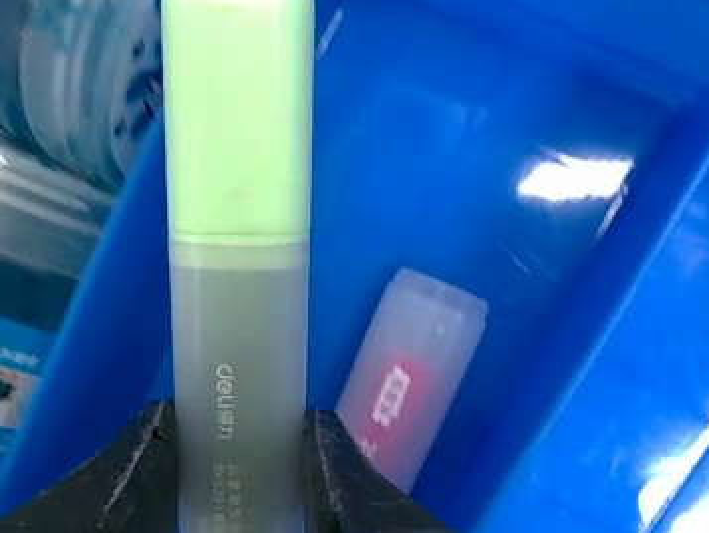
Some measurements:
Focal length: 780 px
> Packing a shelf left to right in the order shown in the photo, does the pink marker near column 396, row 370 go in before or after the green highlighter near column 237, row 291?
after
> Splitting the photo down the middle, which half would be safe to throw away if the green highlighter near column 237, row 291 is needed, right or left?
right
